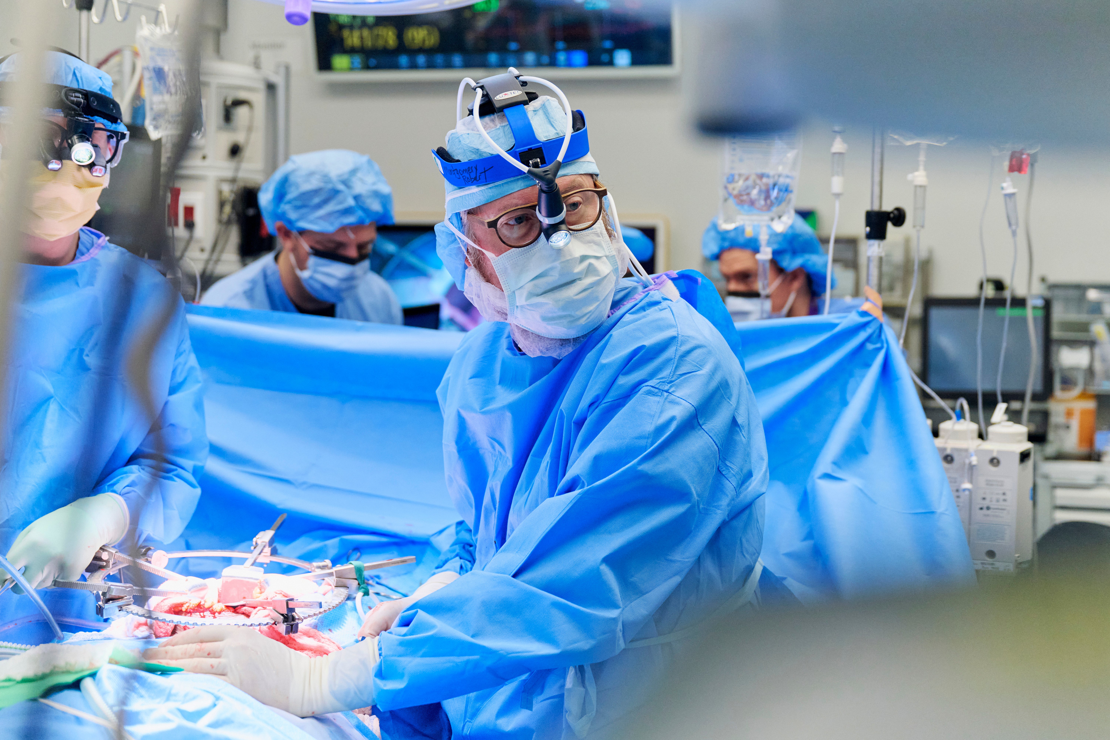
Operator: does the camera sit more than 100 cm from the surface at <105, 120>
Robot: yep
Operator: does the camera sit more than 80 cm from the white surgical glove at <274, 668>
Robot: yep
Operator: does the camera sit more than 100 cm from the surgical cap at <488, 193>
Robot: yep
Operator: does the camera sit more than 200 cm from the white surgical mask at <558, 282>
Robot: nope
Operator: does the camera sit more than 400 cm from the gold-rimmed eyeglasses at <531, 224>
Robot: nope
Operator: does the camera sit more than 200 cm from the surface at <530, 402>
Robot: nope
